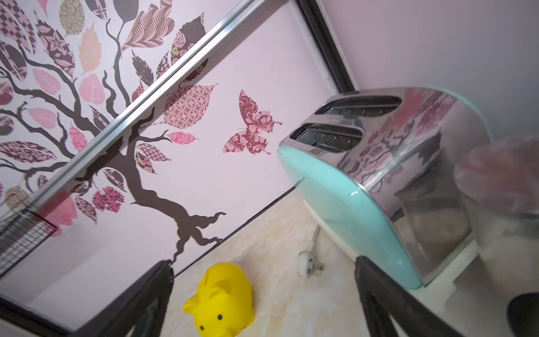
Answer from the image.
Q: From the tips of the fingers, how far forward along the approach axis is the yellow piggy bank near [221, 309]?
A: Roughly 4.3in.
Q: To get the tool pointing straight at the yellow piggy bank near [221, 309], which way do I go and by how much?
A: Left 2.6in, down 9.6in.
